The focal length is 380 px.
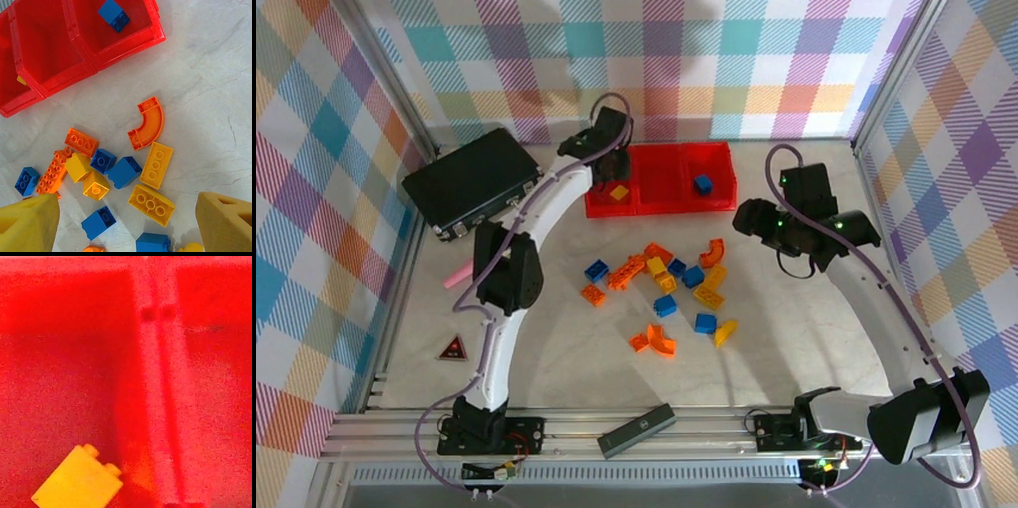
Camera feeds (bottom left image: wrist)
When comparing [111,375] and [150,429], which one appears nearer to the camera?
[150,429]

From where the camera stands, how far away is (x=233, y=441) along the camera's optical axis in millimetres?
255

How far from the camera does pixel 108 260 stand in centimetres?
18.6

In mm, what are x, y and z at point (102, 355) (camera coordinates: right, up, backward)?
(-16, 17, -248)

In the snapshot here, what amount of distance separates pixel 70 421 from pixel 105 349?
52 millimetres

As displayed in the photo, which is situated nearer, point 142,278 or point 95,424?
point 142,278

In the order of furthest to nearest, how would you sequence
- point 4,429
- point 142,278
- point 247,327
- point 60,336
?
point 247,327 > point 60,336 > point 4,429 > point 142,278

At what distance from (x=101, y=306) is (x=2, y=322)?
2.36 inches

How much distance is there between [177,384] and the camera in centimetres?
17.3

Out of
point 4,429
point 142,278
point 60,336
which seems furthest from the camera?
point 60,336

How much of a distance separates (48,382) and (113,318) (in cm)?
5.7

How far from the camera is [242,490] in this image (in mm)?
247

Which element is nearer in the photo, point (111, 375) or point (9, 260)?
point (9, 260)

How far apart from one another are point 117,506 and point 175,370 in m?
0.098

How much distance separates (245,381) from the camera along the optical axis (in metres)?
0.266

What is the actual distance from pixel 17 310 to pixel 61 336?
0.043 m

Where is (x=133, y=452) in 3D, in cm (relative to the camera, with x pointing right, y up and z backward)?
(0.3, -3.6, -19.5)

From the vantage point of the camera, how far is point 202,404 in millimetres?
257

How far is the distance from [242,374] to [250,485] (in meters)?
0.071

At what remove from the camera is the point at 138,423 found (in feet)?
0.599

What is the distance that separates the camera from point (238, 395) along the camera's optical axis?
0.263 metres

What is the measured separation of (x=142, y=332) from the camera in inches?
7.02

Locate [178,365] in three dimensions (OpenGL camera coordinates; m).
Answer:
(0.023, 0.007, -0.176)
